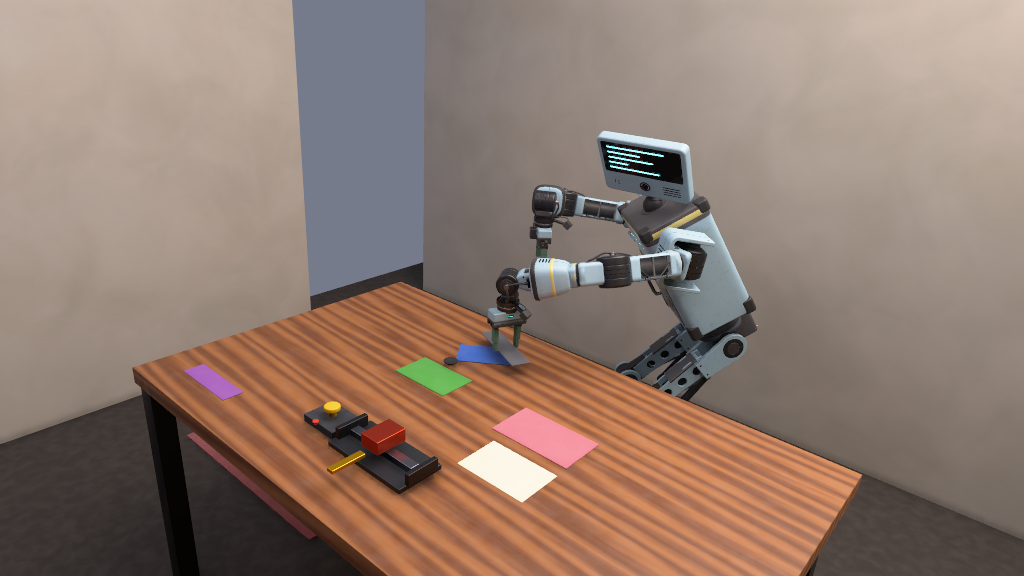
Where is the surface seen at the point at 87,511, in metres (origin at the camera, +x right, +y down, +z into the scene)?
(-1.545, 0.813, 2.481)

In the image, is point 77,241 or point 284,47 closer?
point 77,241

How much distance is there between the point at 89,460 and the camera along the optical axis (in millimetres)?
2749

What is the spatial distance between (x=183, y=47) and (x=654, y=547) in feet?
9.06

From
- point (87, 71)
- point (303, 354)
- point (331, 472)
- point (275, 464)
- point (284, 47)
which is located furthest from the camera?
point (284, 47)

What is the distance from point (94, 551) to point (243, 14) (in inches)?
89.21

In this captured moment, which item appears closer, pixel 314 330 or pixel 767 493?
pixel 767 493

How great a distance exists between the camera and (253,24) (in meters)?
3.12

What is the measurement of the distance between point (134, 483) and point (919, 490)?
314.9cm

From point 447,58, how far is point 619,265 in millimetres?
2443

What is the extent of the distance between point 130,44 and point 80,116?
13.90 inches

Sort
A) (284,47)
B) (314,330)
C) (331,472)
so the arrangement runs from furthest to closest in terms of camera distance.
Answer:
(284,47) > (314,330) > (331,472)

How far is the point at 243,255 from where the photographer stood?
3413 mm

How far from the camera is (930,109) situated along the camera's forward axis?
2457 millimetres

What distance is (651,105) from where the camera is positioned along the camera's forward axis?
10.381 ft

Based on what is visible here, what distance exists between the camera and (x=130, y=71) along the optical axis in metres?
2.79

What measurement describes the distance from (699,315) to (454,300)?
2.30m

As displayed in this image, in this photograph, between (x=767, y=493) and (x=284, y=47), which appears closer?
(x=767, y=493)

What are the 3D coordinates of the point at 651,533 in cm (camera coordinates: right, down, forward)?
(29.3, 51.5, 143.2)

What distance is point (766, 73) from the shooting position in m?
2.79

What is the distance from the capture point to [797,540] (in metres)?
1.44

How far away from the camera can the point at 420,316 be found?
2370mm

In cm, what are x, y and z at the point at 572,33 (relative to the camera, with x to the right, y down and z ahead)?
(29.6, -124.7, 334.1)
